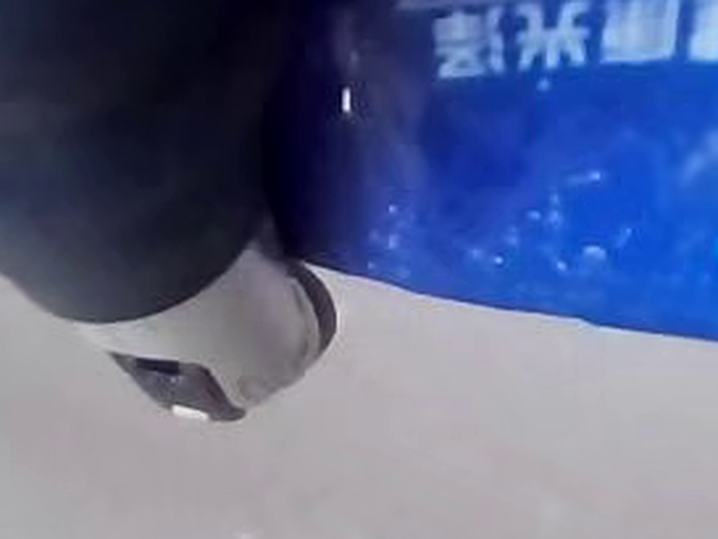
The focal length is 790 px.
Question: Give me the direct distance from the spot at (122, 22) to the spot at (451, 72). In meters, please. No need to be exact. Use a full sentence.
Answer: The distance separating the spot at (122, 22) and the spot at (451, 72) is roughly 0.04 m.

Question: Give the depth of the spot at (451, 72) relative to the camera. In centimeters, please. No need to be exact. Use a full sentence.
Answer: The spot at (451, 72) is at a depth of 10 cm.

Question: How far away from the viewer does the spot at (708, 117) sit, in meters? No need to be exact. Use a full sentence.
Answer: Along the camera's viewing axis, the spot at (708, 117) is 0.10 m out.

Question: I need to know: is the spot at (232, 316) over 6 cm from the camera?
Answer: yes

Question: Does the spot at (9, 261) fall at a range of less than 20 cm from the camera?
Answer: yes

